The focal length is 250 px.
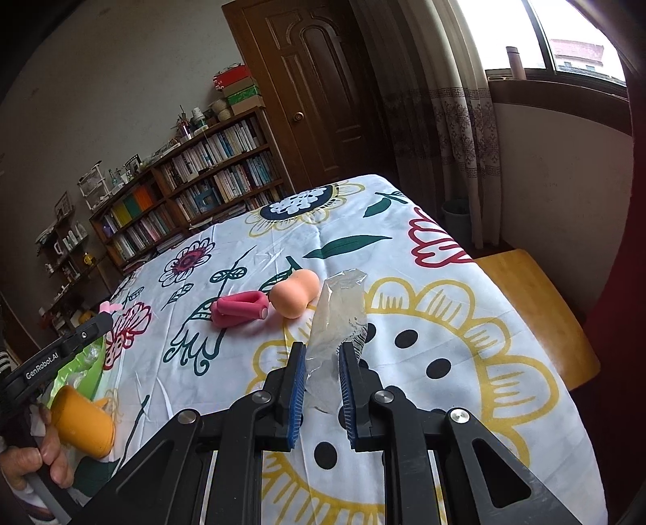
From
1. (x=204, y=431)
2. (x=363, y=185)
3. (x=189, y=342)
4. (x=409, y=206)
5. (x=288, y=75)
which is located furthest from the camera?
(x=288, y=75)

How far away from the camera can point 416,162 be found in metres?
1.360

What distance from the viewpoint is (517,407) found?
0.374 feet

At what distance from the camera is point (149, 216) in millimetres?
1490

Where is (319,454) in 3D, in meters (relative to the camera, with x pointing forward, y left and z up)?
(0.141, 0.004, -0.116)

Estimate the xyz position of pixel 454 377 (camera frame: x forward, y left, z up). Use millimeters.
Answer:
(151, -92, -67)

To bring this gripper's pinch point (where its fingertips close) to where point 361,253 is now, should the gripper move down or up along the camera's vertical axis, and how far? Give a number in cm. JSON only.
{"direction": "up", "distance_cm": 7.3}

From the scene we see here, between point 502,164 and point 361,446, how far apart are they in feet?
4.273

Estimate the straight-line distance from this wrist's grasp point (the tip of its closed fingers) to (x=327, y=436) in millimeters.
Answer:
73

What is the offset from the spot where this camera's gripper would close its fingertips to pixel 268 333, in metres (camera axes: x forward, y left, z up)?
(0.112, 0.057, -0.013)

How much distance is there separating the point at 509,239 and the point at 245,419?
138.0cm

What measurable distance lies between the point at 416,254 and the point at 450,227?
3.836 feet

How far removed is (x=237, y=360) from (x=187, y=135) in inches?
64.51

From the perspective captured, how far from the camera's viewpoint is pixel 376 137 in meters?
1.553

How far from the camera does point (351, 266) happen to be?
279 millimetres

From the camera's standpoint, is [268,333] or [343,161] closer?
[268,333]

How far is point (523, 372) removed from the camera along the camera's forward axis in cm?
12.9

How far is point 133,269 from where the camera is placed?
160.4cm

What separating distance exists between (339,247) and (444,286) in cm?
14.6

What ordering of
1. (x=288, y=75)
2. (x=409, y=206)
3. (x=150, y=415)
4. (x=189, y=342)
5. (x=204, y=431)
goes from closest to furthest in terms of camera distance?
(x=204, y=431) → (x=150, y=415) → (x=189, y=342) → (x=409, y=206) → (x=288, y=75)

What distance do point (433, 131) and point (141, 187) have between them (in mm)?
1973

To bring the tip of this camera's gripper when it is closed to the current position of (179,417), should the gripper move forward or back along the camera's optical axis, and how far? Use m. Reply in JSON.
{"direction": "back", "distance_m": 0.067}

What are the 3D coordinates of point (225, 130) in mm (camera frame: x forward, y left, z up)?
(1270, 630, 977)

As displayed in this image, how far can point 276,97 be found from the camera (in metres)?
1.293

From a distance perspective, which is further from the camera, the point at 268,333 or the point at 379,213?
the point at 379,213

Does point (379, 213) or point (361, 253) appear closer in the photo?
point (361, 253)

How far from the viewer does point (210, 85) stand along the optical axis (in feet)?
3.734
